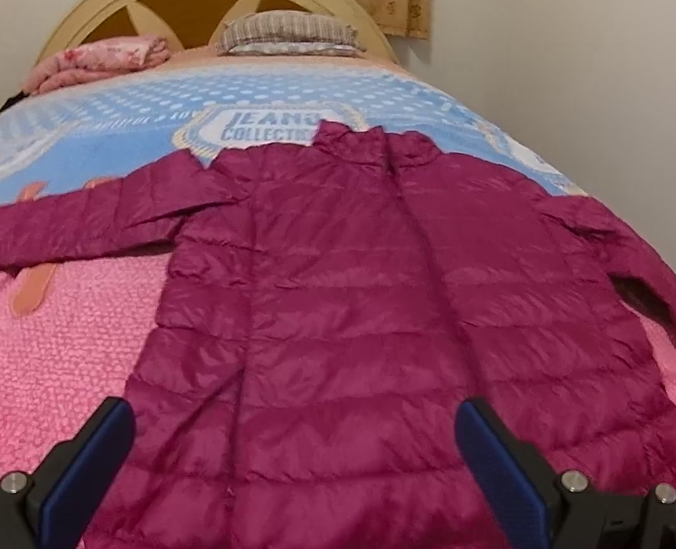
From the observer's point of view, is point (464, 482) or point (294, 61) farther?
point (294, 61)

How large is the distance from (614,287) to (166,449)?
1.291 feet

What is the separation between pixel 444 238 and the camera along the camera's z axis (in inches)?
13.29

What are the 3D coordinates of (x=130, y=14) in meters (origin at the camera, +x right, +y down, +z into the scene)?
(-0.910, -1.235, 1.290)

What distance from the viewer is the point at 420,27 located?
5.231ft

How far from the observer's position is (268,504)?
165mm

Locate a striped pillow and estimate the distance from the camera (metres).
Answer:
(290, 30), 1.307 metres

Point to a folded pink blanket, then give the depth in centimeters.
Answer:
(96,58), 100.0 centimeters

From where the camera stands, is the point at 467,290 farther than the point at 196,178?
No

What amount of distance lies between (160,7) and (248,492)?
75.31 inches

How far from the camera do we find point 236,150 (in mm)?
410

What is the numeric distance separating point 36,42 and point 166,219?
6.432ft

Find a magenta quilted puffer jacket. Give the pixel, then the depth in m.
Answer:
(334, 339), 0.242 m

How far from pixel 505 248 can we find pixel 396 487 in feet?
0.777

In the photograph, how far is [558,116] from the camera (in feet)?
4.738

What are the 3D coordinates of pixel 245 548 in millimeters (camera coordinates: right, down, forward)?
(-41, 134, 150)

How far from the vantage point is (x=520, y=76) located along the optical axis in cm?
162.4

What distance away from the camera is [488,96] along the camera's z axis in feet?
6.298

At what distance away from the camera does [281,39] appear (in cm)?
130.7
